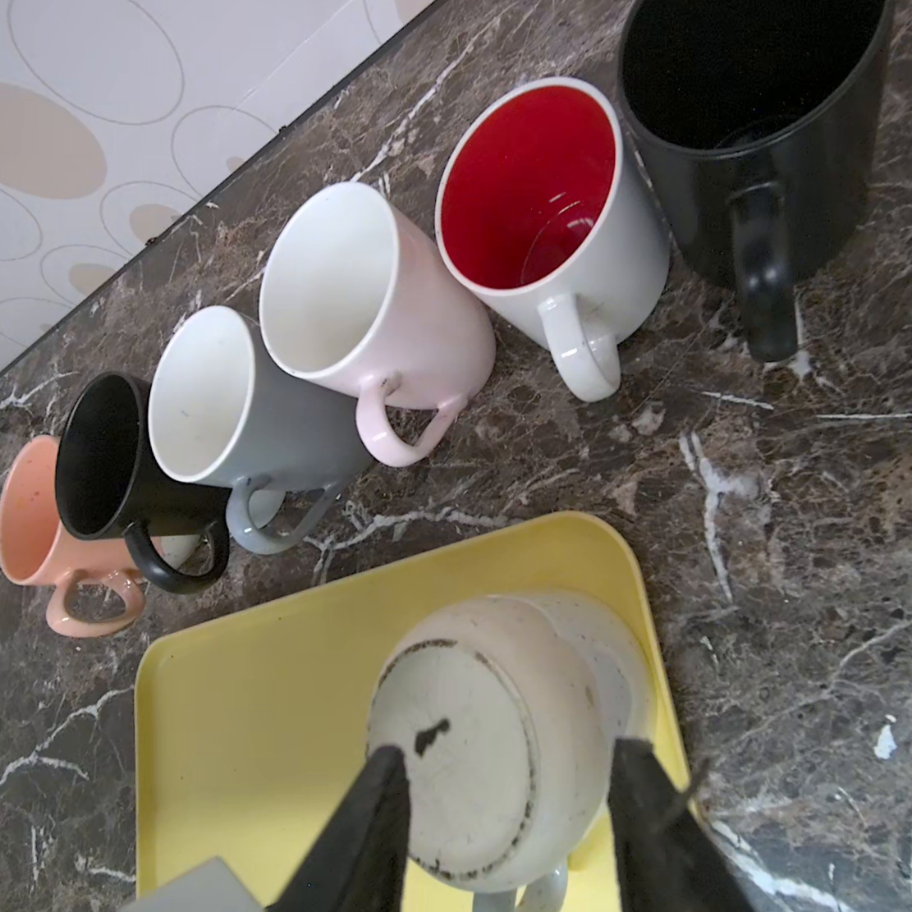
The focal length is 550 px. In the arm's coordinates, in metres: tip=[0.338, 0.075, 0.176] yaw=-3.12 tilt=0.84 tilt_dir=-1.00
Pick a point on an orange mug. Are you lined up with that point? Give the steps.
Orange mug: pixel (54, 559)
Where the gripper would land, going straight down: (698, 660)
Gap right in the picture ≈ -0.353 m
Gap up in the picture ≈ 0.047 m
Picture right, in the arm's axes = (cos(yaw), sin(yaw)) = (cos(-3.12), sin(-3.12)) = (-1.000, -0.022)
Picture up, in the arm's axes = (-sin(yaw), cos(yaw)) = (0.022, -1.000)
Move = gap right × picture right + gap up × picture up = -0.353 × (-1.000, -0.022) + 0.047 × (0.022, -1.000) = (0.354, -0.039) m
Target = tip + move = (0.338, 0.075) + (0.354, -0.039) = (0.692, 0.036) m
Length of the move = √(0.354² + (-0.039)²) = 0.356 m
Lined up (within 0.02 m)? 0.356 ≥ 0.02, so no
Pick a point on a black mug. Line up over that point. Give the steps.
Black mug: pixel (754, 57)
Where the gripper would land, going straight down: (698, 660)
Gap right in the picture ≈ 0.048 m
Gap up in the picture ≈ 0.218 m
Picture right, in the arm's axes = (cos(yaw), sin(yaw)) = (cos(-3.12), sin(-3.12)) = (-1.000, -0.022)
Picture up, in the arm's axes = (-sin(yaw), cos(yaw)) = (0.022, -1.000)
Move = gap right × picture right + gap up × picture up = 0.048 × (-1.000, -0.022) + 0.218 × (0.022, -1.000) = (-0.043, -0.219) m
Target = tip + move = (0.338, 0.075) + (-0.043, -0.219) = (0.295, -0.144) m
Length of the move = √((-0.043)² + (-0.219)²) = 0.223 m
Already lined up (within 0.02 m)? 0.223 ≥ 0.02, so no
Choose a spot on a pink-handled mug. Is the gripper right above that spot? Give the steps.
Pink-handled mug: pixel (405, 309)
Where the gripper would land, going straight down: (698, 660)
Gap right in the picture ≈ -0.087 m
Gap up in the picture ≈ 0.133 m
Picture right, in the arm's axes = (cos(yaw), sin(yaw)) = (cos(-3.12), sin(-3.12)) = (-1.000, -0.022)
Picture up, in the arm's axes = (-sin(yaw), cos(yaw)) = (0.022, -1.000)
Move = gap right × picture right + gap up × picture up = -0.087 × (-1.000, -0.022) + 0.133 × (0.022, -1.000) = (0.090, -0.131) m
Target = tip + move = (0.338, 0.075) + (0.090, -0.131) = (0.428, -0.056) m
Length of the move = √(0.090² + (-0.131)²) = 0.159 m
Lined up (within 0.02 m)? 0.159 ≥ 0.02, so no
